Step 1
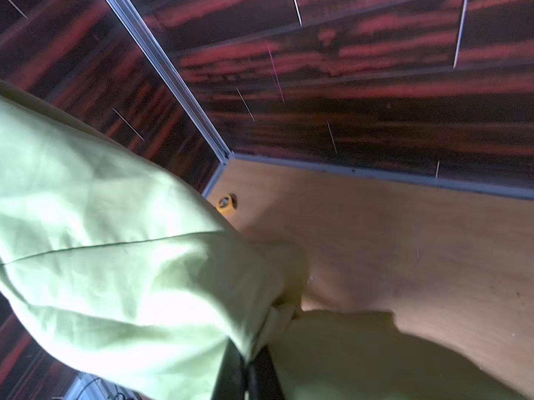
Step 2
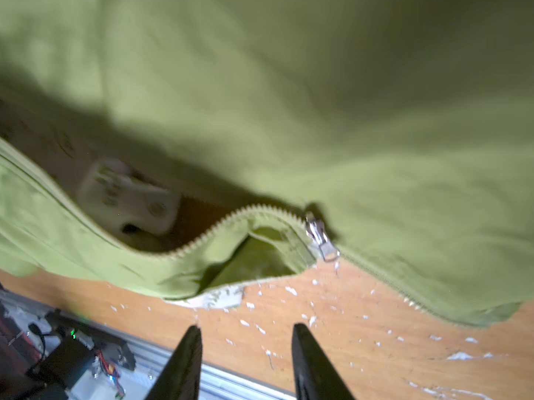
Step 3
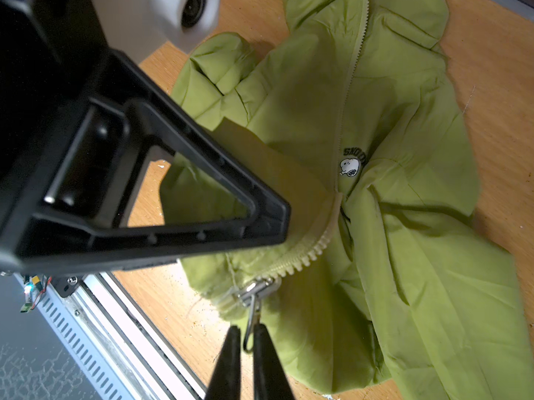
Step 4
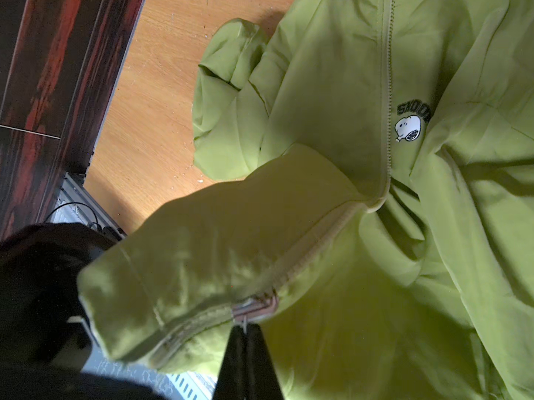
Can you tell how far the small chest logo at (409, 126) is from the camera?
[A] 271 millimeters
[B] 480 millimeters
A
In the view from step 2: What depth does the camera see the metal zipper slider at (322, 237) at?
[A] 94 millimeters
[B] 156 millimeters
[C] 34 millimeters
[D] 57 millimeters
B
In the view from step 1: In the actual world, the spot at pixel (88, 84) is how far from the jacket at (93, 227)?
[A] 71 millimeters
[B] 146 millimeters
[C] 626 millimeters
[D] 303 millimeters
C
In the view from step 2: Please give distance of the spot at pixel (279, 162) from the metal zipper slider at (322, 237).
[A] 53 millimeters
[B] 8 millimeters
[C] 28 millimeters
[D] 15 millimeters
A
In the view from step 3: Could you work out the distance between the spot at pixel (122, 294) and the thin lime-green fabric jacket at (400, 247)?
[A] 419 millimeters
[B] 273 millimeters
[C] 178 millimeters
A
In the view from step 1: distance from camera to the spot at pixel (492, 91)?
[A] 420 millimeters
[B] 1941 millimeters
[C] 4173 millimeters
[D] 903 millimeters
A
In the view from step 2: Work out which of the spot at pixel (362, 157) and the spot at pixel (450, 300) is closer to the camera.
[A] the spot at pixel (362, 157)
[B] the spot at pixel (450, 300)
A
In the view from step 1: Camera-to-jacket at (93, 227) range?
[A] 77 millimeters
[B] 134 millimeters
B
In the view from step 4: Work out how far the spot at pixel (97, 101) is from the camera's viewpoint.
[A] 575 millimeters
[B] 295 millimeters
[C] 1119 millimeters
A
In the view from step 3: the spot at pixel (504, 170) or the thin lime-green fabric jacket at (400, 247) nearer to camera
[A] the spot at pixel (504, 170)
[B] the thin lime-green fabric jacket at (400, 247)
B
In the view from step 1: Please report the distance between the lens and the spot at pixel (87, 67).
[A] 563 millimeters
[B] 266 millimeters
A
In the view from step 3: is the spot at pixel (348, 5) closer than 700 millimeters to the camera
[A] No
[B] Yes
B
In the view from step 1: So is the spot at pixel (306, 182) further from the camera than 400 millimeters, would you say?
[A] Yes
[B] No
A
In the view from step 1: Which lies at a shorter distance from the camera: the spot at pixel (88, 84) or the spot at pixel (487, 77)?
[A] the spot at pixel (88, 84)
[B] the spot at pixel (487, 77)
B
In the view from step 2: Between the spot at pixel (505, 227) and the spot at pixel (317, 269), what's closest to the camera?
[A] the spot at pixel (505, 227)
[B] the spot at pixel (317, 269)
A
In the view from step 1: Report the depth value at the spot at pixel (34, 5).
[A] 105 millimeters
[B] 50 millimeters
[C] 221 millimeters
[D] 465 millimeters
D
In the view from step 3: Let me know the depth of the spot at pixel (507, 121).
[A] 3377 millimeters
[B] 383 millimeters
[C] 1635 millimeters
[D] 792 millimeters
B
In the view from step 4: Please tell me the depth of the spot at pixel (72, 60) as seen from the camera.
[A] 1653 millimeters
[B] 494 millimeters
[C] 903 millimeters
B
